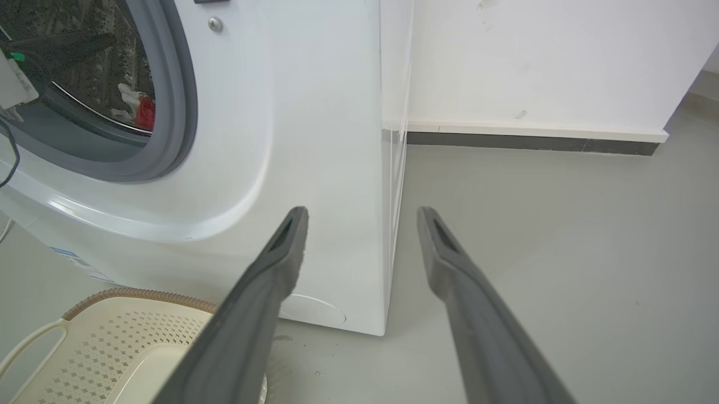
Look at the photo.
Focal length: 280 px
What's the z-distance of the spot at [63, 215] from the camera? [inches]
14.1
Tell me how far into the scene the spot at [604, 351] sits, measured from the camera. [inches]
16.3
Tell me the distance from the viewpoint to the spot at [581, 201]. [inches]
25.0
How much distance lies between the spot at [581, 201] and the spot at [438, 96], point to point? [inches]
17.0
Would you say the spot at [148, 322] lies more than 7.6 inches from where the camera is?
Yes.
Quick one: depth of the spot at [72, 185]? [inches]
13.3
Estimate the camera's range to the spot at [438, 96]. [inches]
29.3
